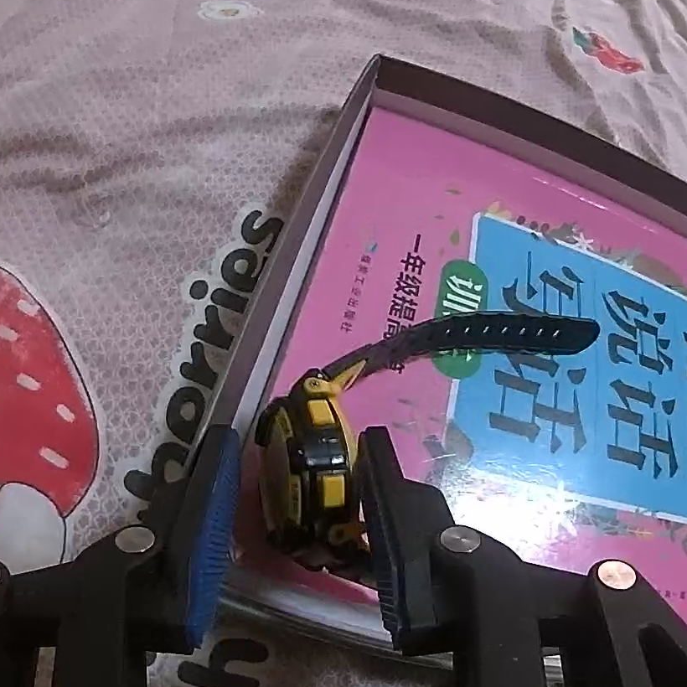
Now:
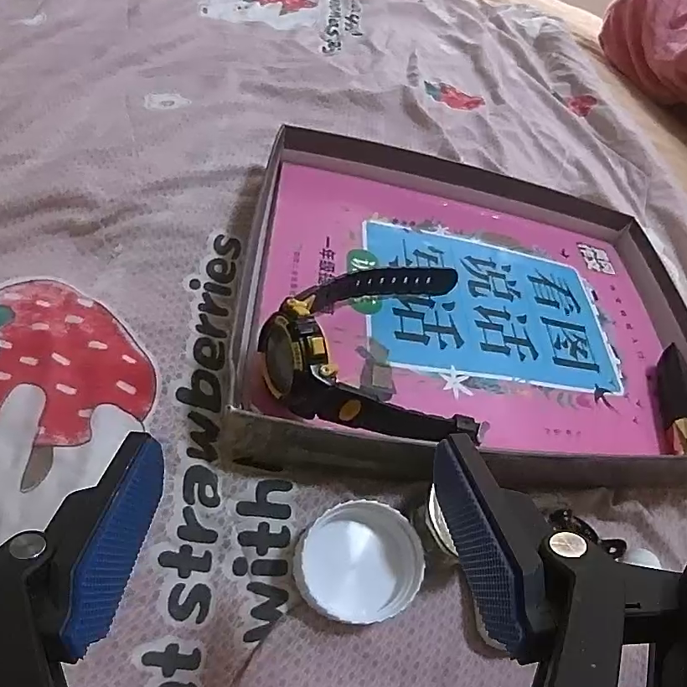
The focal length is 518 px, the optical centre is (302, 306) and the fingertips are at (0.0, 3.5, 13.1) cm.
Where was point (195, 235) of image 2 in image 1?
[218, 209]
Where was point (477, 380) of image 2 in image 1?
[589, 510]
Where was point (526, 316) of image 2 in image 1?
[674, 401]
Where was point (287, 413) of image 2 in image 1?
[279, 559]
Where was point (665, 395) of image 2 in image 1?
out of view
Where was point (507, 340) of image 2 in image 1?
[644, 442]
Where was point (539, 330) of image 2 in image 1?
[686, 426]
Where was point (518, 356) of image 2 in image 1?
[652, 470]
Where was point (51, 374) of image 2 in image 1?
out of view
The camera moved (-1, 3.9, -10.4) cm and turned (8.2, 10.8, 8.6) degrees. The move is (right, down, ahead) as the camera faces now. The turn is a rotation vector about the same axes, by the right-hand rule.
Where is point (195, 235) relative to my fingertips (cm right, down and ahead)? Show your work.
Same point in image 1: (218, 209)
Lens distortion: small
Without the rotation = (218, 209) rotated by (-8.2, -10.8, -8.6) degrees = (107, 303)
Parallax in x = 107 − 195 = -88 px
Pixels from centre = 107 − 302 = -195 px
Depth = (focal length × move right − pixels from centre × move ahead) / parallax = (518 × (-1) − (-195) × (-10.4)) / (-88) = (-518 − 2028) / (-88) = -2546 / (-88) = 28.9 cm
Right of the camera ≈ -6.1 cm
Down from the camera ≈ -4.1 cm
Offset = (right, down, depth) − fingertips = (-6.1, -4.1, 28.9) − (0.0, 3.5, 13.1) = (-6.1, -7.6, 15.8) cm
Between the fingers? no
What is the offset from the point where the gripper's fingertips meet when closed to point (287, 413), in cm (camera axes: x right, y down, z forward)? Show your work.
Same point in image 1: (279, 559)
Lens distortion: significant, but it mostly cancels in the depth
Without the rotation = (279, 559) rotated by (-8.2, -10.8, -8.6) degrees = (222, 673)
Parallax in y = 673 − 413 = 260 px
Pixels from centre = 673 − 306 = 367 px
Depth = (focal length × move down − pixels from centre × move ahead) / parallax = (518 × 3.9 − 367 × (-10.4)) / 260 = (2020.2 − (-3816.8)) / 260 = 5837 / 260 = 22.4 cm
Right of the camera = (x − centre x) × depth / focal length = (287 − 302) × 22.4 / 518 = -0.6 cm
Down from the camera = (y − centre y) × depth / focal length = (413 − 306) × 22.4 / 518 = 4.6 cm
Offset = (right, down, depth) − fingertips = (-0.6, 4.6, 22.4) − (0.0, 3.5, 13.1) = (-0.6, 1.1, 9.3) cm
Between the fingers? no
